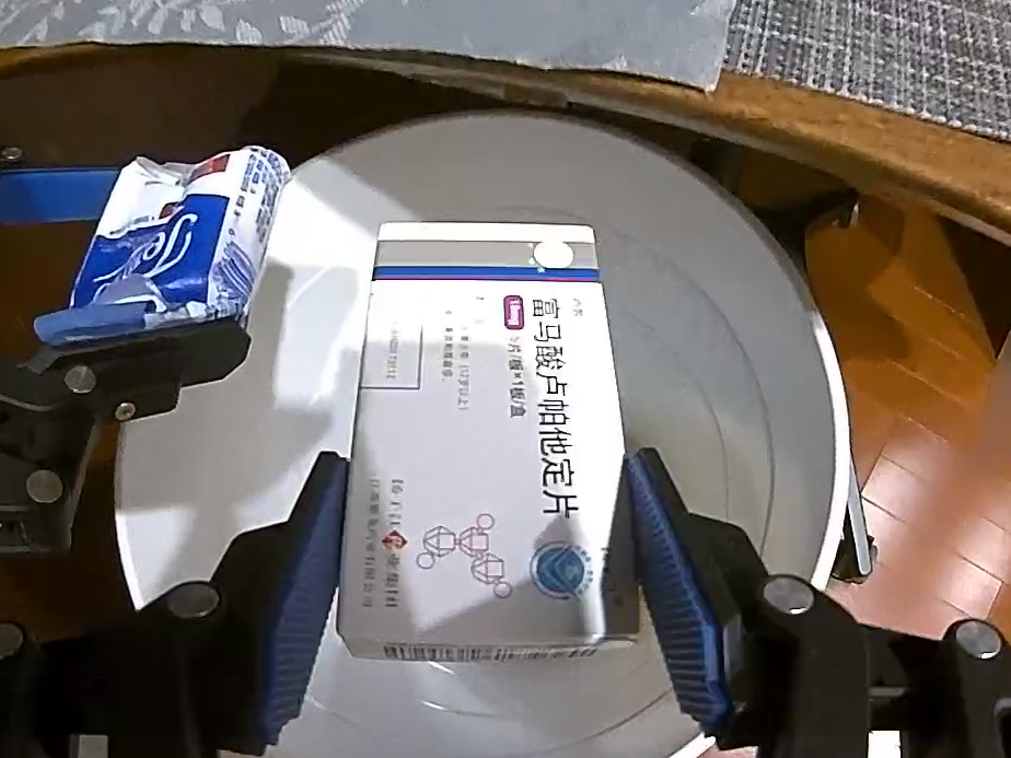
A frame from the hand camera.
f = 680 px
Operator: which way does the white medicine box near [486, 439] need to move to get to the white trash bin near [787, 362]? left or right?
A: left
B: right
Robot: B: right
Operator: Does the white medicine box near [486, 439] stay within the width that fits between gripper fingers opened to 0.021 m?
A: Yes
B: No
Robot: B: No
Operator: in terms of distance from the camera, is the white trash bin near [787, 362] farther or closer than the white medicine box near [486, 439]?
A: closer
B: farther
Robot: B: farther
